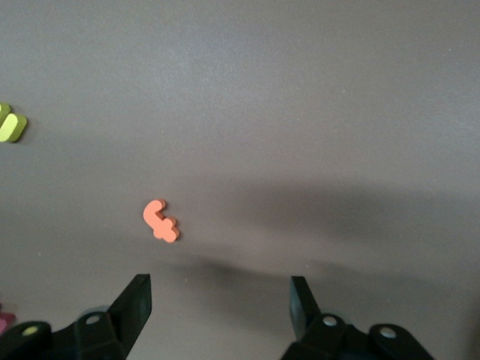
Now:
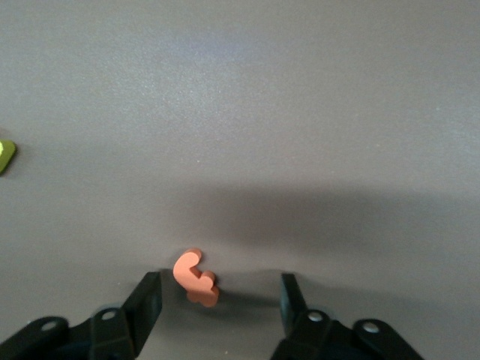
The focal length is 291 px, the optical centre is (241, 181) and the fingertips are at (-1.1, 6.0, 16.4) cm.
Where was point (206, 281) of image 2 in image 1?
[167, 222]
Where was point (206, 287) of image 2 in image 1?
[167, 227]
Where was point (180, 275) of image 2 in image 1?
[148, 217]
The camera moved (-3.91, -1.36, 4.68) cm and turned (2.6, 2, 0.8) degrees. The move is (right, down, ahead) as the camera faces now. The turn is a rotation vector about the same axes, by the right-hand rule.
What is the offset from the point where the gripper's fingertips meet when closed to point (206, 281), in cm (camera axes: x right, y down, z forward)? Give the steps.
Match in image 1: (167, 222)
Lens distortion: small
Corrected for the turn = (167, 222) rotated by (-2.6, -2, -0.8) degrees = (156, 237)
Parallax in x = 156 − 206 = -50 px
Pixels from centre = 156 − 241 = -85 px
Depth = (focal length × move right − pixels from centre × move ahead) ÷ parallax = (291 × (-3.91) − (-85) × 4.68) ÷ (-50) = (-1137.81 − (-397.8)) ÷ (-50) = -740.01 ÷ (-50) = 14.8 cm
Right of the camera = (x − centre x) × depth ÷ focal length = (206 − 241) × 14.8 ÷ 291 = -1.8 cm
Down from the camera = (y − centre y) × depth ÷ focal length = (281 − 181) × 14.8 ÷ 291 = 5.1 cm
Offset = (right, down, depth) − fingertips = (-1.8, 5.1, 14.8) − (-1.1, 6.0, 16.4) = (-0.7, -0.9, -1.6) cm
Between the fingers? maybe
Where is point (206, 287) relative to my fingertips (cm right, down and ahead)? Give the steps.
Match in image 1: (167, 227)
Lens distortion: small
Corrected for the turn = (167, 227) rotated by (-2.6, -2, -0.8) degrees = (156, 242)
Parallax in x = 156 − 206 = -50 px
Pixels from centre = 156 − 241 = -85 px
Depth = (focal length × move right − pixels from centre × move ahead) ÷ parallax = (291 × (-3.91) − (-85) × 4.68) ÷ (-50) = (-1137.81 − (-397.8)) ÷ (-50) = -740.01 ÷ (-50) = 14.8 cm
Right of the camera = (x − centre x) × depth ÷ focal length = (206 − 241) × 14.8 ÷ 291 = -1.8 cm
Down from the camera = (y − centre y) × depth ÷ focal length = (287 − 181) × 14.8 ÷ 291 = 5.4 cm
Offset = (right, down, depth) − fingertips = (-1.8, 5.4, 14.8) − (-1.1, 6.0, 16.4) = (-0.7, -0.6, -1.6) cm
Between the fingers? yes
